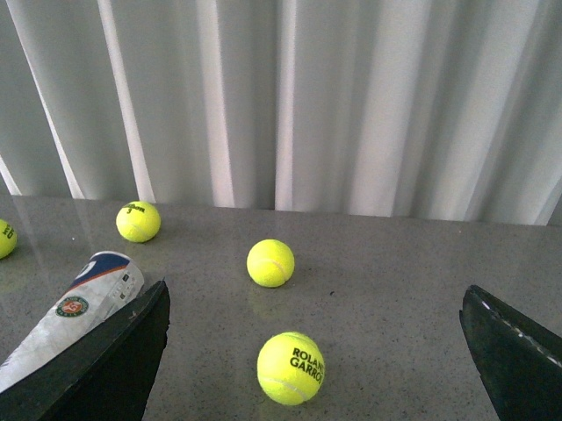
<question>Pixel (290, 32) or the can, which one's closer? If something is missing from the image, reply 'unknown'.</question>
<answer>the can</answer>
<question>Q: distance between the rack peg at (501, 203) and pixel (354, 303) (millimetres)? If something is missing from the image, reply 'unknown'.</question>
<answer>unknown</answer>
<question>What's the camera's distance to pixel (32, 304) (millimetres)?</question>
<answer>470 mm</answer>
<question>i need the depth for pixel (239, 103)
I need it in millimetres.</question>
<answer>599 mm</answer>
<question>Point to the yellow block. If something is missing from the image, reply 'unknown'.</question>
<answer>unknown</answer>
